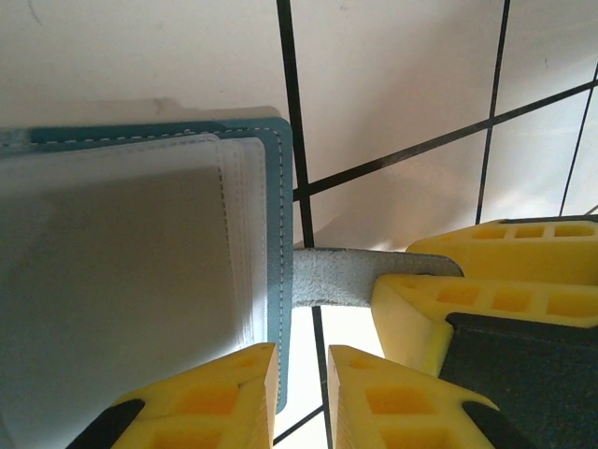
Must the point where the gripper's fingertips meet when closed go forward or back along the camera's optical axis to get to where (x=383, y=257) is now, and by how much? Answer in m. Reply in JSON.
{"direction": "forward", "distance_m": 0.026}

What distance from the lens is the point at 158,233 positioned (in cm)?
7.9

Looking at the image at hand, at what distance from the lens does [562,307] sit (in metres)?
0.083

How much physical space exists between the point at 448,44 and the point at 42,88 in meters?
0.123

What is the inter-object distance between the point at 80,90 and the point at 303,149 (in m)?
0.057

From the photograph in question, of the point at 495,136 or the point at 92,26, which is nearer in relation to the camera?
the point at 92,26

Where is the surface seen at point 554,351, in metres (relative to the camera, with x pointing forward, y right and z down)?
(0.069, 0.049, 0.023)

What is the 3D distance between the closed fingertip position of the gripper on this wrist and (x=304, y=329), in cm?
4.1

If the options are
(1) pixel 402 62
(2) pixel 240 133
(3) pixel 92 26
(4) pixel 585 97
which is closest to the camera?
(3) pixel 92 26

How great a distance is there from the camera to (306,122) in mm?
105

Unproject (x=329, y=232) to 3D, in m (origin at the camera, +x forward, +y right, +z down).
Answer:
(0.125, 0.011, 0.002)

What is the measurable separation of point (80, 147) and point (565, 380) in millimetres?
104

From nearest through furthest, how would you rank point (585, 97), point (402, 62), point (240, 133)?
point (240, 133), point (402, 62), point (585, 97)

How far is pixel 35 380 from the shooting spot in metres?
0.072

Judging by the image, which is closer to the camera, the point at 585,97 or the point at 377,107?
the point at 377,107

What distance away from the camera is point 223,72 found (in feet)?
0.285

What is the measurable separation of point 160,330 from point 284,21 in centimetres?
8.1

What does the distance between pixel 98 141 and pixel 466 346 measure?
89 millimetres

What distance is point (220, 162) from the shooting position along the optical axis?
3.31 inches

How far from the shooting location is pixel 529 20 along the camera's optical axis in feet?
0.491

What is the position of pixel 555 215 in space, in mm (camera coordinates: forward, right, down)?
(240, 169, -7)

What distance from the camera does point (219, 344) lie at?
0.329 ft

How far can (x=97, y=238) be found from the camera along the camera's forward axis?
7.2 cm

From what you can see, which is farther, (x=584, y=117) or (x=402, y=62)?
(x=584, y=117)

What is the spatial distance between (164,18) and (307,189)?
0.058m

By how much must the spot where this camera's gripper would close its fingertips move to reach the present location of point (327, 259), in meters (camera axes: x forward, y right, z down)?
(0.028, 0.009, -0.023)

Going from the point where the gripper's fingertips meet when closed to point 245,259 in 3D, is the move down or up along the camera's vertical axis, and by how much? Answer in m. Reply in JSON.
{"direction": "up", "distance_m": 0.026}
